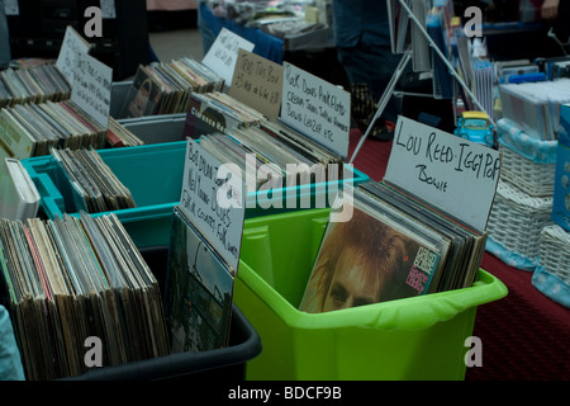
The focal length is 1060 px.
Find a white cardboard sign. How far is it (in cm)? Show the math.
Position in the image: (213, 202)
Edge pixels: (190, 138), (236, 272)
Span in the image = √((236 - 190)² + (272 - 138)²) = 142 px
Actual span ≈ 27.9 cm
Depth = focal length × actual span / span in the image = 1060 × 27.9 / 142 = 208.3 cm
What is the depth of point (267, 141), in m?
2.789
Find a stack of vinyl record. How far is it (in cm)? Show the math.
Position in the image: (435, 230)
Edge pixels: (369, 182), (476, 273)
Span in the image = √((476 - 369)² + (273 - 182)²) = 140 px
Actual span ≈ 28.6 cm
Depth = focal length × actual span / span in the image = 1060 × 28.6 / 140 = 216.5 cm
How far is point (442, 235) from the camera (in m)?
2.142
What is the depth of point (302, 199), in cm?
254.8
